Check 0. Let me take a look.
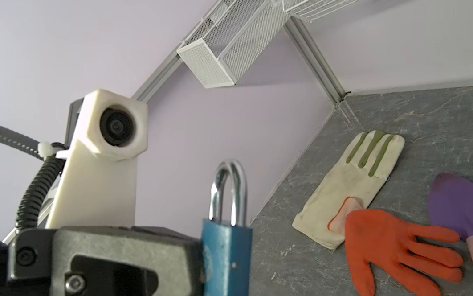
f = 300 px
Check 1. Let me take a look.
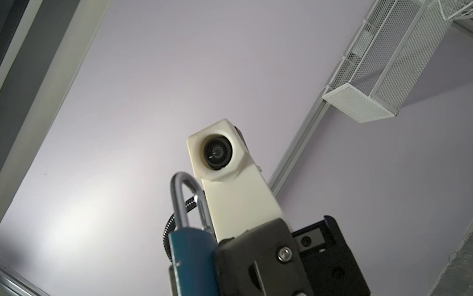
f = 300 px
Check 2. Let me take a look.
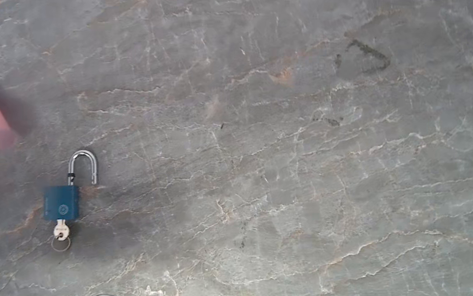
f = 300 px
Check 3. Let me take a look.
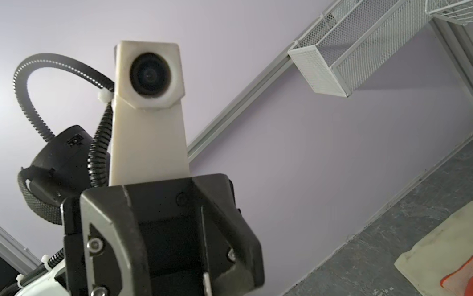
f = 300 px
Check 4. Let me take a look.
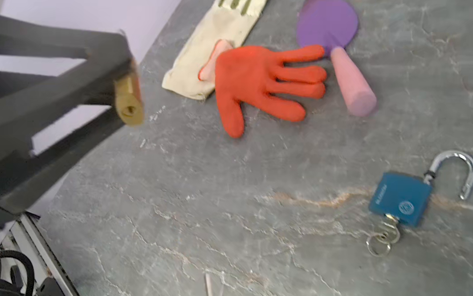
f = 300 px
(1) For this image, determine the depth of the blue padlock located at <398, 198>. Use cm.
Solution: The blue padlock located at <398, 198> sits about 25.8 cm away.
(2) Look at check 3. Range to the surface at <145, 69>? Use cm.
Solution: I'd say 16.2 cm.
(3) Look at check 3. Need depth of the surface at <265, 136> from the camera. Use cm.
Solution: 68.1 cm, roughly.
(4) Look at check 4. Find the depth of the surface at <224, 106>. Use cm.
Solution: Depth: 42.0 cm.
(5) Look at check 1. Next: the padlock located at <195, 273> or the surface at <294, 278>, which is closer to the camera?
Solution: The padlock located at <195, 273> is the nearer one.
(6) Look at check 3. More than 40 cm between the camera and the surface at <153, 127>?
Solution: no
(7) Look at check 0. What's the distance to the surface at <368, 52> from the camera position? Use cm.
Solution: It's roughly 74.1 cm from the lens.
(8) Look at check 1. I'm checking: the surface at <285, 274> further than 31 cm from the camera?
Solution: no
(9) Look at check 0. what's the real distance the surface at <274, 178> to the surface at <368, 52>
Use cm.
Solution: About 35.8 cm apart.
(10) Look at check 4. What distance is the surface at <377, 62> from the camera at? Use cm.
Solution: It's roughly 35.3 cm from the lens.
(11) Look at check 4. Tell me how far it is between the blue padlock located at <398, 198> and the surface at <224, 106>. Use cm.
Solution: They're about 24.0 cm apart.
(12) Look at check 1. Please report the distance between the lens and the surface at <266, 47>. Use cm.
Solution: I'd estimate 71.4 cm.
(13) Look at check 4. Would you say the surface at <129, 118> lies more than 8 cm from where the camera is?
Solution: yes
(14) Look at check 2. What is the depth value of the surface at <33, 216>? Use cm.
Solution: Around 32.4 cm.
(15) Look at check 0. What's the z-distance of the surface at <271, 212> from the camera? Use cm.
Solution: I'd estimate 72.0 cm.
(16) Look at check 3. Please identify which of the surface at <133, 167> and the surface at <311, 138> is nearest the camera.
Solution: The surface at <133, 167>, by the look of it.
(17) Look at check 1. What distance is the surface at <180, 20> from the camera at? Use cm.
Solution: Looks like 72.1 cm.
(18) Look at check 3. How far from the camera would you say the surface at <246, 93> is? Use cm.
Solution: That's 64.4 cm.
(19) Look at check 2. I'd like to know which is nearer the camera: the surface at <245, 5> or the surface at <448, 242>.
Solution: The surface at <448, 242> is closer to the camera.
